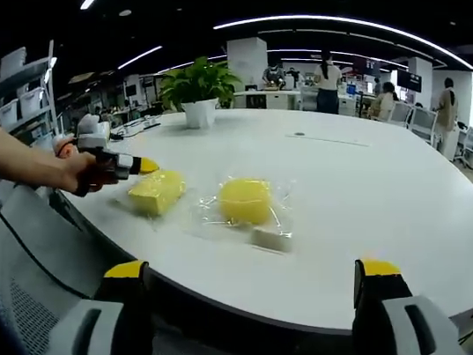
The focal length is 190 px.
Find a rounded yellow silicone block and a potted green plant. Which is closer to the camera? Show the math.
Rounded yellow silicone block: pixel (244, 200), depth ≈ 25.2 cm
Potted green plant: pixel (197, 88), depth ≈ 68.9 cm
Comparison: 25.2 < 68.9
Closer: rounded yellow silicone block
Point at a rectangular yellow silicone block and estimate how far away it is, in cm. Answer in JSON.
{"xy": [155, 192], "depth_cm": 27.3}
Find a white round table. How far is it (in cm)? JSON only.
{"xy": [392, 210], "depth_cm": 25.9}
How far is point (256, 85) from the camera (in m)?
5.026
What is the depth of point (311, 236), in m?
0.237
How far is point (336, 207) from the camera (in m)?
0.285
